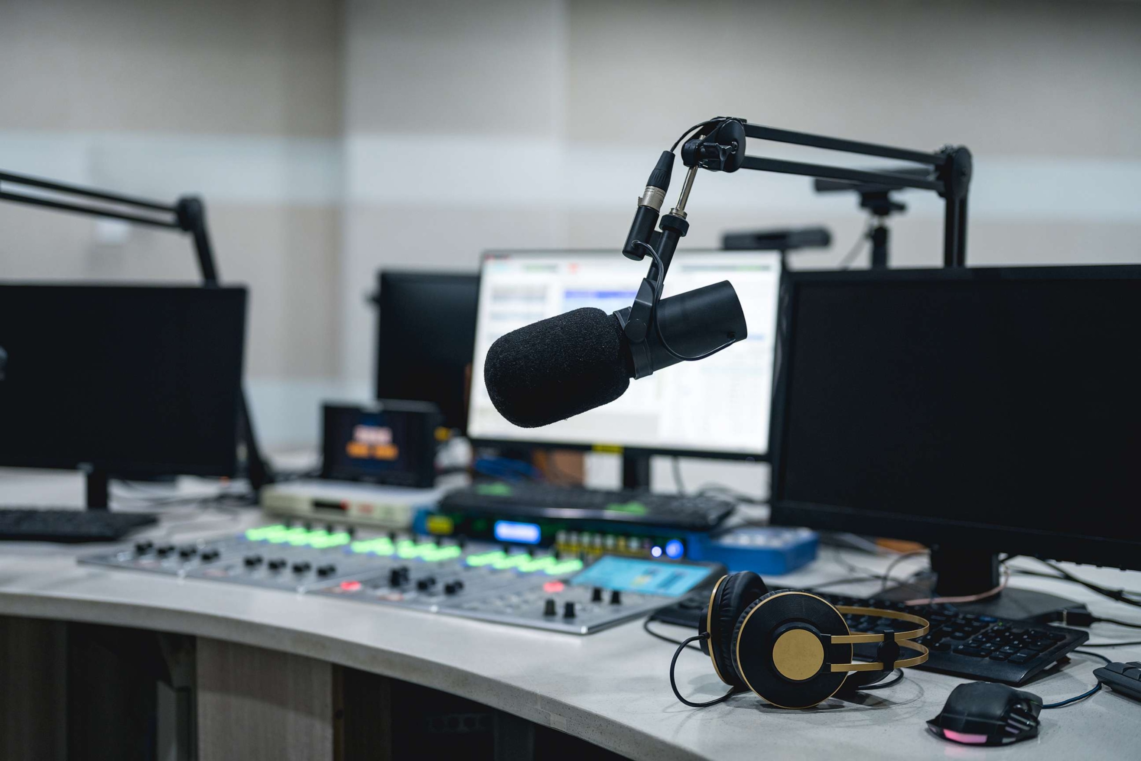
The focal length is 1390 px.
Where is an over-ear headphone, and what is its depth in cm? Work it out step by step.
Position in the image: (793, 644)
Edges: (697, 632), (925, 657)
Size in the image = √((925 - 697)² + (657 - 632)²) = 229 px
Real size ≈ 20.0 cm
Distance = focal length × real size / size in the image = 1390 × 20.0 / 229 = 121.4 cm
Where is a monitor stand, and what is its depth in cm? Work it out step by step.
Position in the image: (979, 581)
Edges: (876, 595), (1084, 608)
Size in the image = √((1084 - 876)² + (608 - 595)²) = 208 px
Real size ≈ 22.6 cm
Distance = focal length × real size / size in the image = 1390 × 22.6 / 208 = 151.0 cm
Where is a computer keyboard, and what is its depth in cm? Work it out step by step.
Position in the image: (945, 637)
Edges: (657, 613), (1082, 644)
Size in the image = √((1082 - 657)² + (644 - 613)²) = 426 px
Real size ≈ 40.0 cm
Distance = focal length × real size / size in the image = 1390 × 40.0 / 426 = 130.5 cm
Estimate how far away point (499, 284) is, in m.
1.97
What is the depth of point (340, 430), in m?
2.09
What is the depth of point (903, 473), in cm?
148.1
